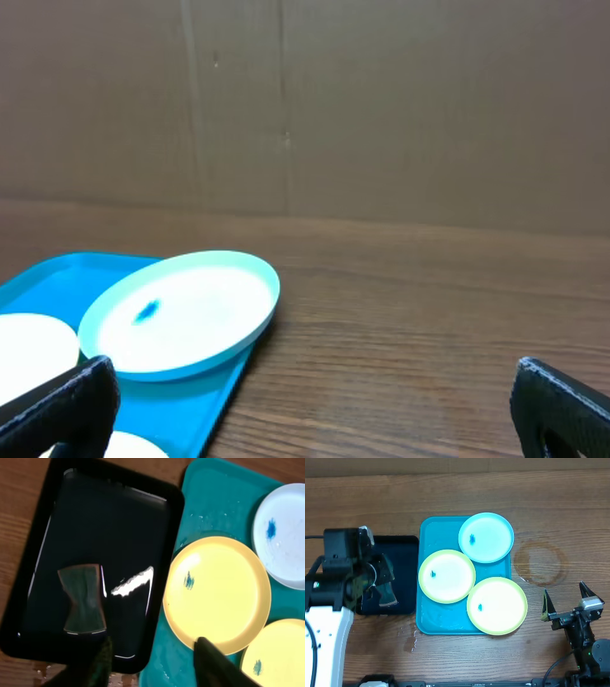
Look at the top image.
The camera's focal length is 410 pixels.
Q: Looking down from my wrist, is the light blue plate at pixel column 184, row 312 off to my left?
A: Yes
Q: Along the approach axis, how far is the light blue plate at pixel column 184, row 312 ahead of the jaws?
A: Approximately 26.9 centimetres
